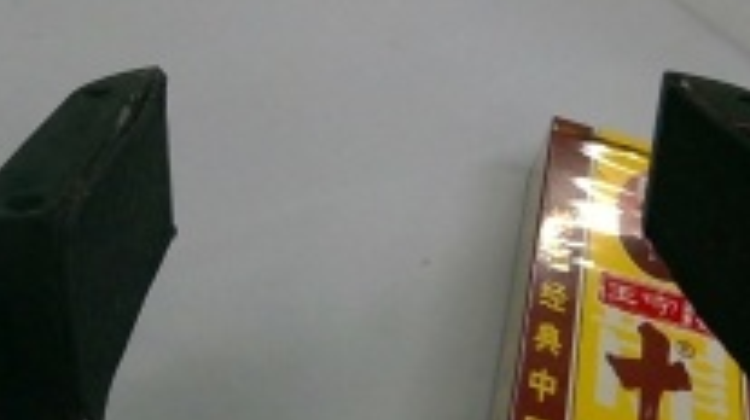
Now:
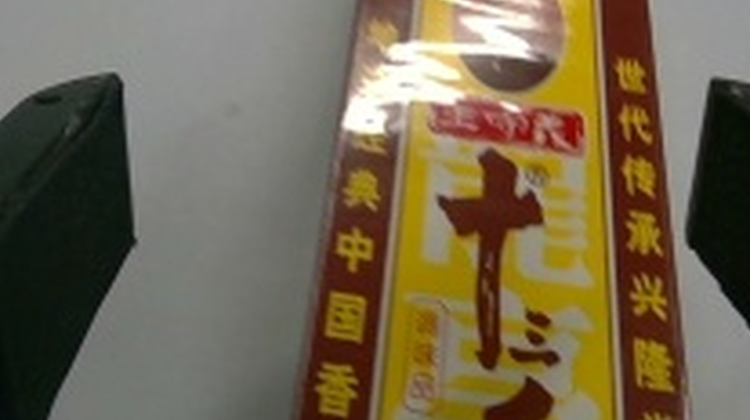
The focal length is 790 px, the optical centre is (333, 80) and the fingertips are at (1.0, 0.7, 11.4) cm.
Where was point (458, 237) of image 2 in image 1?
[623, 388]
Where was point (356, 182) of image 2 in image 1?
[543, 332]
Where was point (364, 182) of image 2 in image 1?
[548, 333]
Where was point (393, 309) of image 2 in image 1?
out of view
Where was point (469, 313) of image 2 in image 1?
out of view
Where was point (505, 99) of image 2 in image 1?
[658, 285]
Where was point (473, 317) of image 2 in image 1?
out of view
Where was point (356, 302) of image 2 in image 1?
out of view
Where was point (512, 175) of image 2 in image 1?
[665, 346]
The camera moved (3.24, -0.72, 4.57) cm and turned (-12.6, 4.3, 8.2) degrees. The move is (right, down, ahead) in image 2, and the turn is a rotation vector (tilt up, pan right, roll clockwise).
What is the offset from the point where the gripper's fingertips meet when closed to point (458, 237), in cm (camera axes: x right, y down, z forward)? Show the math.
Same point in image 1: (623, 388)
Lens distortion: small
With the camera's turn undone = (623, 388) rotated by (12.6, -4.3, -8.2) degrees = (570, 160)
Parallax in x = 570 - 458 = 112 px
Pixels from centre = 570 - 333 = 237 px
Depth = (focal length * move right - pixels from centre * move ahead) / parallax = (790 * 3.24 - 237 * 4.57) / 112 = (2559.6 - 1083.09) / 112 = 1476.51 / 112 = 13.2 cm
Right of the camera = (x - centre x) * depth / focal length = (458 - 333) * 13.2 / 790 = 2.1 cm
Down from the camera = (y - centre y) * depth / focal length = (237 - 80) * 13.2 / 790 = 2.6 cm
Offset = (right, down, depth) - fingertips = (2.1, 2.6, 13.2) - (1.0, 0.7, 11.4) = (1.1, 1.9, 1.8) cm
Would closing now pinch that exact spot? no
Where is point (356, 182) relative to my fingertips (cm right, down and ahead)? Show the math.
Same point in image 1: (543, 332)
Lens distortion: small
With the camera's turn undone = (543, 332) rotated by (12.6, -4.3, -8.2) degrees = (493, 122)
Parallax in x = 493 - 356 = 137 px
Pixels from centre = 493 - 333 = 160 px
Depth = (focal length * move right - pixels from centre * move ahead) / parallax = (790 * 3.24 - 160 * 4.57) / 137 = (2559.6 - 731.2) / 137 = 1828.4 / 137 = 13.3 cm
Right of the camera = (x - centre x) * depth / focal length = (356 - 333) * 13.3 / 790 = 0.4 cm
Down from the camera = (y - centre y) * depth / focal length = (182 - 80) * 13.3 / 790 = 1.7 cm
Offset = (right, down, depth) - fingertips = (0.4, 1.7, 13.3) - (1.0, 0.7, 11.4) = (-0.6, 1.0, 1.9) cm
Would closing now pinch that exact spot? no
